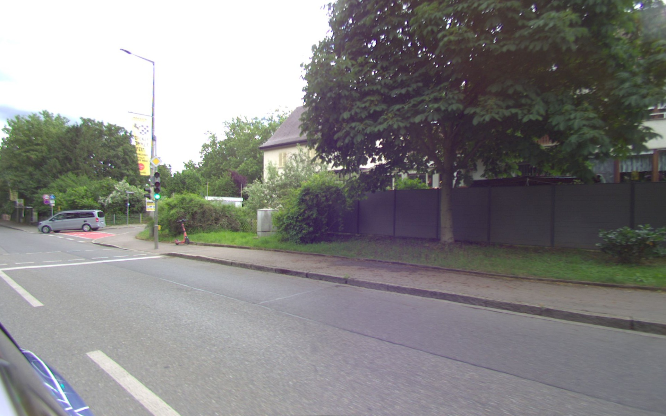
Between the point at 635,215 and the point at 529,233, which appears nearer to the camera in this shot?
the point at 635,215

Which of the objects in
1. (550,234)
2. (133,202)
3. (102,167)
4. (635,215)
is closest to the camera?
(635,215)

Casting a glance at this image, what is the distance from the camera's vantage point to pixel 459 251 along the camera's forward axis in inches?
403

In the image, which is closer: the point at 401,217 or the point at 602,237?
the point at 602,237

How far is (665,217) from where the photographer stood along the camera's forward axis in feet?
29.0

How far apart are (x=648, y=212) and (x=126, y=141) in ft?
192

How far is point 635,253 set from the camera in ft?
26.8

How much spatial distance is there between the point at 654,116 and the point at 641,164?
10890 mm

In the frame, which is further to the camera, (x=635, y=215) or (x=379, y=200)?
(x=379, y=200)

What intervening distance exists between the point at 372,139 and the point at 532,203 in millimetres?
5775

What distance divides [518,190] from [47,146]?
5938 centimetres

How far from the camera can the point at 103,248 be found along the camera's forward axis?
58.9 ft

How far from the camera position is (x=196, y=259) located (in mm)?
12066

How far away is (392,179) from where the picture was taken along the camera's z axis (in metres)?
12.4

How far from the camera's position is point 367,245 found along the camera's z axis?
41.1ft

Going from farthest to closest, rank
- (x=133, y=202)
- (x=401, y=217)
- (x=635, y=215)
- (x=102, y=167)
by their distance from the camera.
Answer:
1. (x=102, y=167)
2. (x=133, y=202)
3. (x=401, y=217)
4. (x=635, y=215)

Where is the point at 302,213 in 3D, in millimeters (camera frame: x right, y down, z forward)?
(-996, 266, 13609)

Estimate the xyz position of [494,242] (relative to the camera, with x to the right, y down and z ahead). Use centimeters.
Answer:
(554, 116, 1151)

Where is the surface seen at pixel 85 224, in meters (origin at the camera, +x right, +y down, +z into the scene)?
(-22.30, 1.62, 31.81)

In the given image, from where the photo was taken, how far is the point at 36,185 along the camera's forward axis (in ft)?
142

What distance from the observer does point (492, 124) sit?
33.0 ft

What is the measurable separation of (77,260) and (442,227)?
42.0ft

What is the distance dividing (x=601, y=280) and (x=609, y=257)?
9.60 ft
